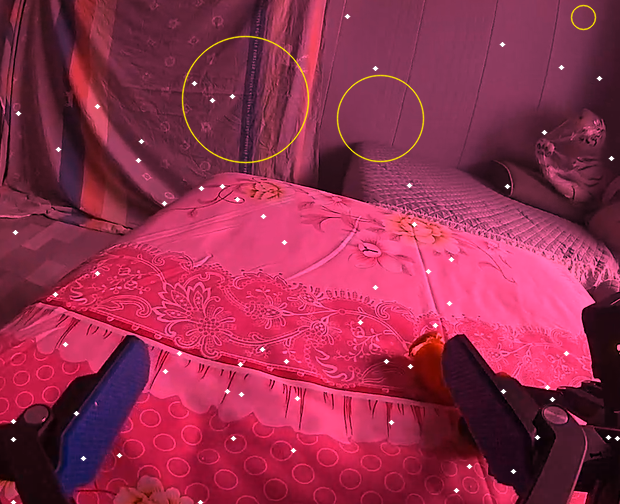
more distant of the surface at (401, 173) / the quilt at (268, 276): surface at (401, 173)
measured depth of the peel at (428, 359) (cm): 29
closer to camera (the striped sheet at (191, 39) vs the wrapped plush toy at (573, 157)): striped sheet
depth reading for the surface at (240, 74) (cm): 126
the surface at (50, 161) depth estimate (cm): 141
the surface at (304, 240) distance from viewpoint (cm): 47
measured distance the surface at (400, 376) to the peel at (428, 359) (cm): 3
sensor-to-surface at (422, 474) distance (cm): 21
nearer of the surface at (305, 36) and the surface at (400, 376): surface at (400, 376)
